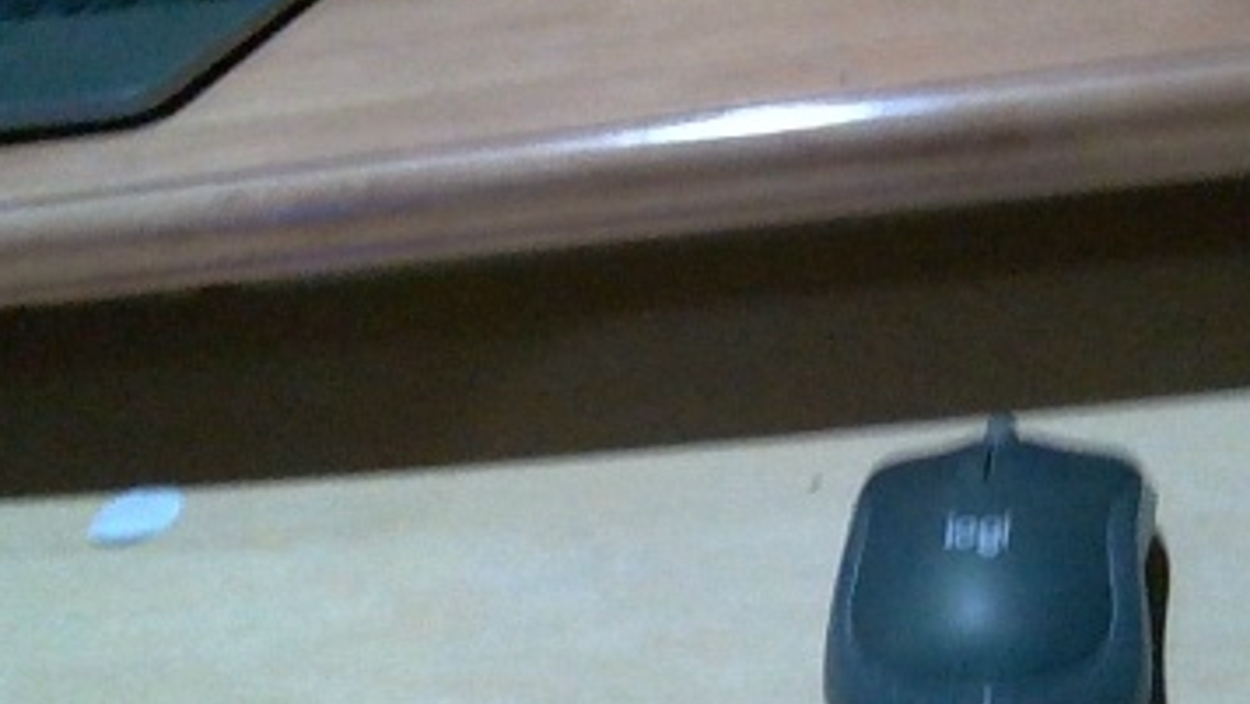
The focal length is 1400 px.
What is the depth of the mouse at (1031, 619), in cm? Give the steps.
Physical size ≈ 5.4 cm
Edges: (831, 619), (1150, 619)
Size in the image = 1150 - 831 = 319 px
Distance = focal length · physical size / size in the image = 1400 · 5.4 / 319 = 23.7 cm
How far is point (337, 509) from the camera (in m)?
0.350
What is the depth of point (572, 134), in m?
0.319
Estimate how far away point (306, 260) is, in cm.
33.4
